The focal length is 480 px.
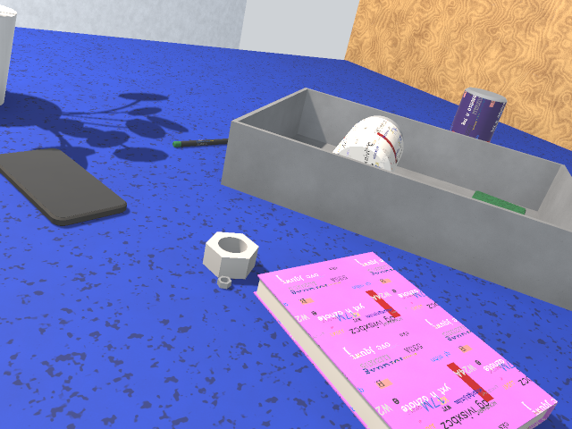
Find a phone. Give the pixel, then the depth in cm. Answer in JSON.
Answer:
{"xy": [59, 186], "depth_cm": 44.6}

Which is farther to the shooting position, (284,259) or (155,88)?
(155,88)

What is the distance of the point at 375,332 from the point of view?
0.341 m

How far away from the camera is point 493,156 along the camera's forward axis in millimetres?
675

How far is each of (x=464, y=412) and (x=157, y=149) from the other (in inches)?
17.68

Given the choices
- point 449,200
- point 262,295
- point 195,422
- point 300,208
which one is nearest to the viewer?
point 195,422

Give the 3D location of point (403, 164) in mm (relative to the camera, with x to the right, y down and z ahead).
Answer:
(177, -75, 723)

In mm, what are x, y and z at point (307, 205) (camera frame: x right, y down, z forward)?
(23, -10, 516)

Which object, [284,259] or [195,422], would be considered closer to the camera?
[195,422]

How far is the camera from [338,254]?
462 millimetres

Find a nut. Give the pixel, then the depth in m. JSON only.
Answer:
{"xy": [228, 260], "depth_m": 0.381}

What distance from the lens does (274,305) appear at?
0.359 meters

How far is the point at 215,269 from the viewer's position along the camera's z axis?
0.387 metres

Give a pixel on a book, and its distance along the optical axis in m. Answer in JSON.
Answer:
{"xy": [397, 349], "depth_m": 0.329}

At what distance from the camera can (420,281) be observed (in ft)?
1.474

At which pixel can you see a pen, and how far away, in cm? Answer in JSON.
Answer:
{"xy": [199, 142], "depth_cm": 62.9}

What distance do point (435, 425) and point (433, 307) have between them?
0.121 metres

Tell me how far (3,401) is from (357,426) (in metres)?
0.196

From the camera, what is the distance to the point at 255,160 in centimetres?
51.8

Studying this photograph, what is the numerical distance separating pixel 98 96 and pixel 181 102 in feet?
0.424

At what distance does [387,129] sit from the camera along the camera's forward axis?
0.593 metres
